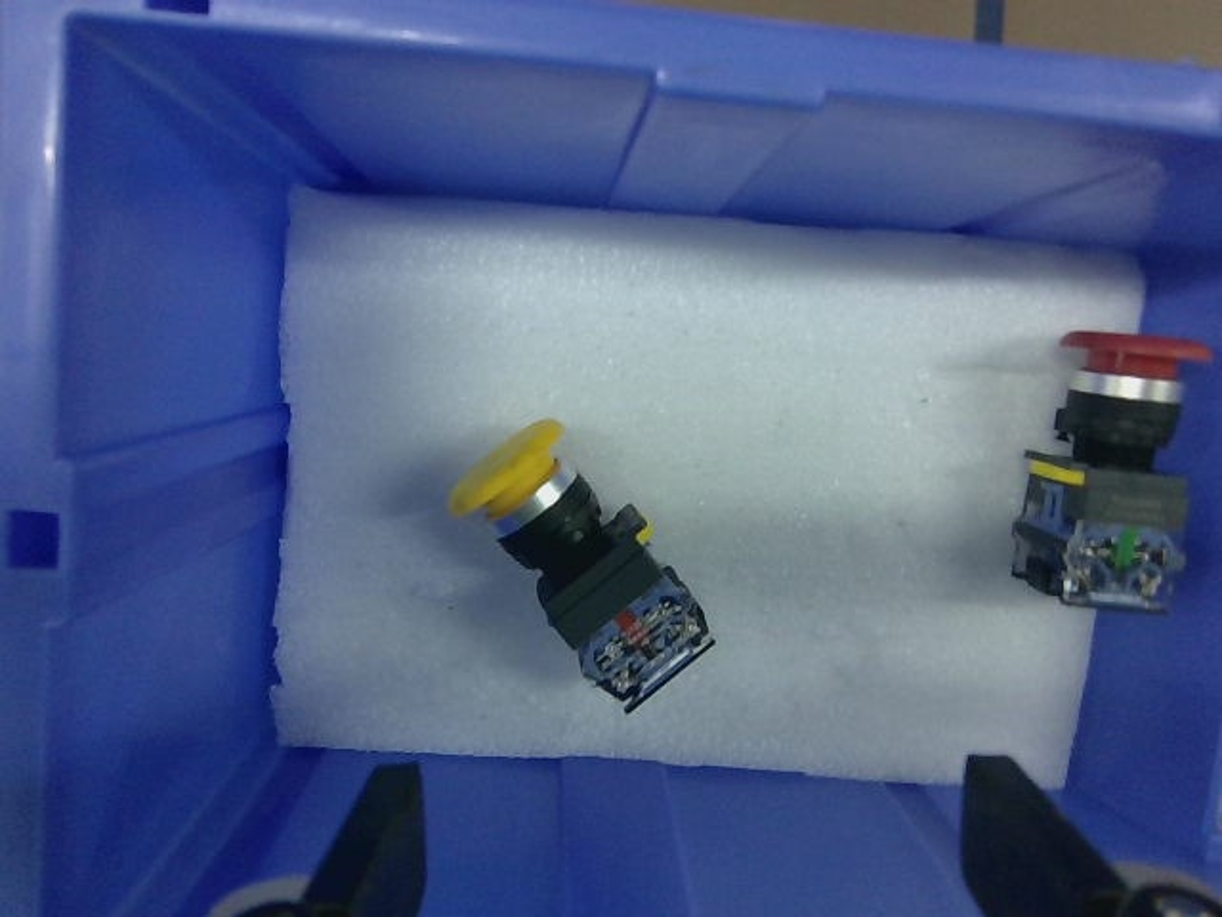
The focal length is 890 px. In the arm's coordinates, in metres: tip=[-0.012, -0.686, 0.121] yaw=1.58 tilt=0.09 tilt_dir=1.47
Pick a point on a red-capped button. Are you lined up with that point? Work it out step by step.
Red-capped button: at (1121, 354)
Where the gripper would land: (635, 634)
Gap right in the picture ≈ 0.138 m
Gap up in the picture ≈ 0.074 m
Picture right, in the arm's axes = (cos(yaw), sin(yaw)) = (cos(1.58), sin(1.58)) = (-0.009, 1.000)
Picture up, in the arm's axes = (-sin(yaw), cos(yaw)) = (-1.000, -0.009)
Move = gap right * picture right + gap up * picture up = 0.138 * (-0.009, 1.000) + 0.074 * (-1.000, -0.009) = (-0.075, 0.137) m
New position = tip + move = (-0.012, -0.686) + (-0.075, 0.137) = (-0.087, -0.549) m
Distance to move = sqrt((-0.075)^2 + 0.137^2) = 0.156 m
Lined up (within 0.02 m)? 0.156 >= 0.02, so no
